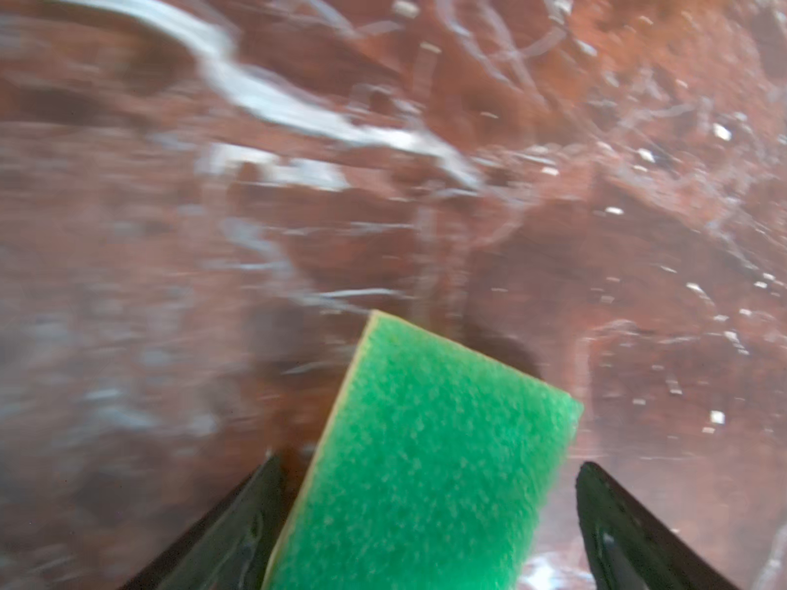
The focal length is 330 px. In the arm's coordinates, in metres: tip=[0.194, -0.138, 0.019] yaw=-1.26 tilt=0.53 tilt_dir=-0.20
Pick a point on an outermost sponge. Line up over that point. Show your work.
Outermost sponge: pixel (447, 437)
Spot straight below the gripper: (424, 485)
Gap right in the picture ≈ 0.006 m
Gap up in the picture ≈ 0.014 m
Picture right, in the arm's axes = (cos(yaw), sin(yaw)) = (cos(-1.26), sin(-1.26)) = (0.306, -0.952)
Picture up, in the arm's axes = (-sin(yaw), cos(yaw)) = (0.952, 0.306)
Move = gap right × picture right + gap up × picture up = 0.006 × (0.306, -0.952) + 0.014 × (0.952, 0.306) = (0.015, -0.001) m
Goal = tip + move = (0.194, -0.138) + (0.015, -0.001) = (0.209, -0.139) m
Distance to move = √(0.015² + (-0.001)²) = 0.015 m
Lined up before the move (within 0.02 m)? 0.015 < 0.02, so yes
